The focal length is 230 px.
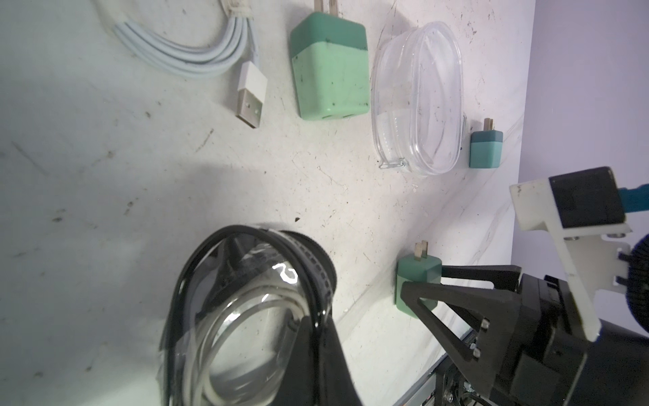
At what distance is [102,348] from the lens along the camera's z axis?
0.09 metres

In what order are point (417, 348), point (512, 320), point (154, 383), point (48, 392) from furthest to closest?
1. point (417, 348)
2. point (512, 320)
3. point (154, 383)
4. point (48, 392)

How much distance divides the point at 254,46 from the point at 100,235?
10.2cm

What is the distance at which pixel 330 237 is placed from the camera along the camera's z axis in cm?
16.2

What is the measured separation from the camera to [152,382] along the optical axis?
10.2 cm

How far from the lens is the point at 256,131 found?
0.12m

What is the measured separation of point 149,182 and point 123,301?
1.84 inches

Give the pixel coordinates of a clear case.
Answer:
[225, 316]

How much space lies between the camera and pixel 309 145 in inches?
5.72

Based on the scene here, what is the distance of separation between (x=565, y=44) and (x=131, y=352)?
79.6 centimetres

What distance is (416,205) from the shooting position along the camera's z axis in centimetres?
23.4

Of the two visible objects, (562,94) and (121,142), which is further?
(562,94)

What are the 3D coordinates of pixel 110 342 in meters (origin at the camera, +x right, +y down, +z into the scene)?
(-0.085, 0.054, 0.092)

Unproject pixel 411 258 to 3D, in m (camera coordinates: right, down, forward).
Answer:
(0.090, 0.053, 0.224)

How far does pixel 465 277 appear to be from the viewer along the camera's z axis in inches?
8.32

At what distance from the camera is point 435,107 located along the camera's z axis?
6.64 inches

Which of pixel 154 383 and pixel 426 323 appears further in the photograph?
pixel 426 323

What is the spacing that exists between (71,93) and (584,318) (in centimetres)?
26.5
